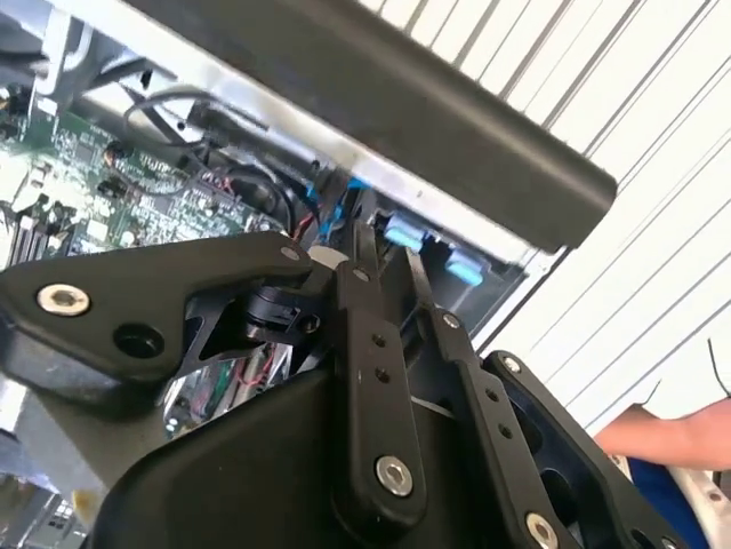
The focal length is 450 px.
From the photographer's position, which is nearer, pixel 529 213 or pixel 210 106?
pixel 529 213

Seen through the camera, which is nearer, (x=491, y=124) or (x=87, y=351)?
(x=87, y=351)

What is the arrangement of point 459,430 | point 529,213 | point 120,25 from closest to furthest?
point 459,430 → point 120,25 → point 529,213

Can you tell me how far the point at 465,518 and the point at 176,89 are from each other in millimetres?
220

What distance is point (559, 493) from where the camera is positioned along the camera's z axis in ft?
0.307

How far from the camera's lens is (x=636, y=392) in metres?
0.449

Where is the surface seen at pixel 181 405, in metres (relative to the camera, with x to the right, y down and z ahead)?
(-0.168, 0.120, 0.412)

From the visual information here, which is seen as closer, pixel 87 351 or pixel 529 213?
pixel 87 351

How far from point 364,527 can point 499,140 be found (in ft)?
0.459

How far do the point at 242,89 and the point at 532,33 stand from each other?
0.229 meters

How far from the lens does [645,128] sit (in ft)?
1.056

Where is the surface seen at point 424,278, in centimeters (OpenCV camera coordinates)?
(1.9, 0.1, 14.1)

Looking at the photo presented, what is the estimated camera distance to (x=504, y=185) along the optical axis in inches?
6.61

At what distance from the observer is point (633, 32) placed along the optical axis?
0.293 metres

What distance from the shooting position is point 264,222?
1.094 ft

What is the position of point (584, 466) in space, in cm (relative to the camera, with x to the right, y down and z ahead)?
(4.4, 3.8, 8.9)

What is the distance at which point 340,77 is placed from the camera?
5.90 inches

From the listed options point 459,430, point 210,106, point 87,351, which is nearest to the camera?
point 87,351

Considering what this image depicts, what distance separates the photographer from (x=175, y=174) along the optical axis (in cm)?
31.6

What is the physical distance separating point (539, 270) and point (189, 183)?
24.5cm

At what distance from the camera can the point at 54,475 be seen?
62 millimetres

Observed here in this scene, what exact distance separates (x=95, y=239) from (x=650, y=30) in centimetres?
41.6

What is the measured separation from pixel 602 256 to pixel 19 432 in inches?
15.59
